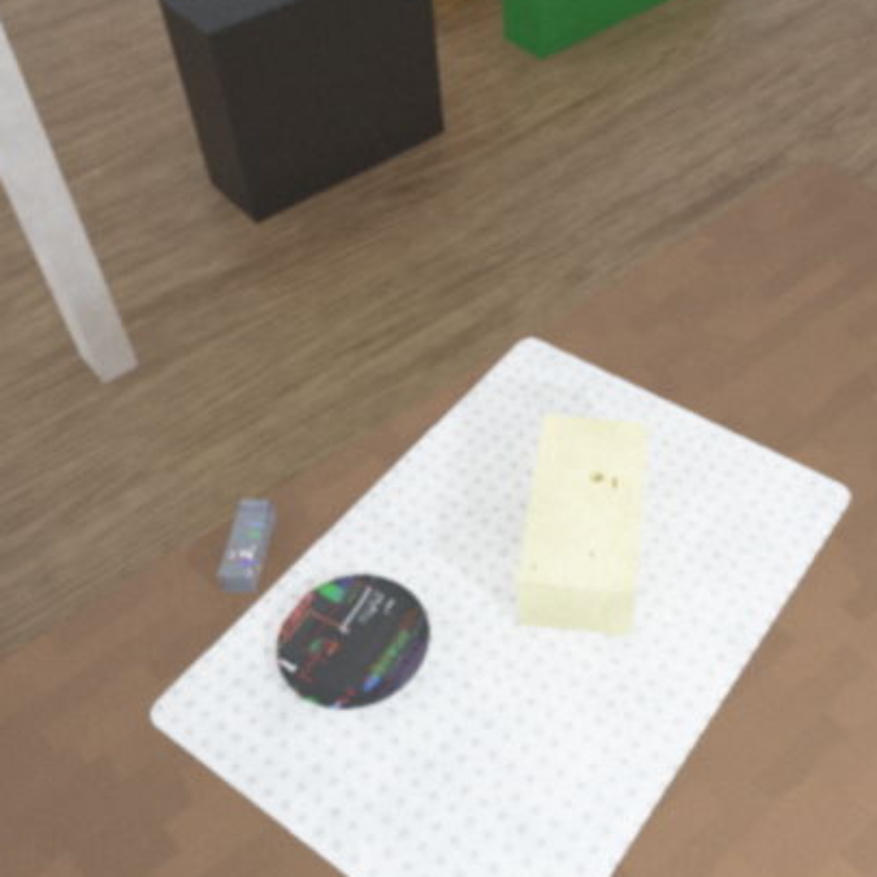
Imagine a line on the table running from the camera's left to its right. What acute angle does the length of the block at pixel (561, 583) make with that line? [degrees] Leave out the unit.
80
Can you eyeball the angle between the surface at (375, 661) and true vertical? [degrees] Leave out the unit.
90
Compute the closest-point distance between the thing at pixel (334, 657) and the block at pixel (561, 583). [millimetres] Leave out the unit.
87
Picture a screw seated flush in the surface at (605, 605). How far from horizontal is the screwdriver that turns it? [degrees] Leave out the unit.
0
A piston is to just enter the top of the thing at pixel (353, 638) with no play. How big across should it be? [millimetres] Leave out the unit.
143
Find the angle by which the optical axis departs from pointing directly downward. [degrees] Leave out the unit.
41
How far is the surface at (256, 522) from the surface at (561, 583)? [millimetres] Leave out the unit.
339
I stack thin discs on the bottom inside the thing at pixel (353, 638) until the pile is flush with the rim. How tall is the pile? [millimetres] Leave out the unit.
9
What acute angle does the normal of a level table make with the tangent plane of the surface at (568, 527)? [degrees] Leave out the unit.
90
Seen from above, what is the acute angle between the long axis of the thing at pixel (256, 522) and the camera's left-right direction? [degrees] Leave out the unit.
83
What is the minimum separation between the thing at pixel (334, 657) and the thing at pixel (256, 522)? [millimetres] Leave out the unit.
50
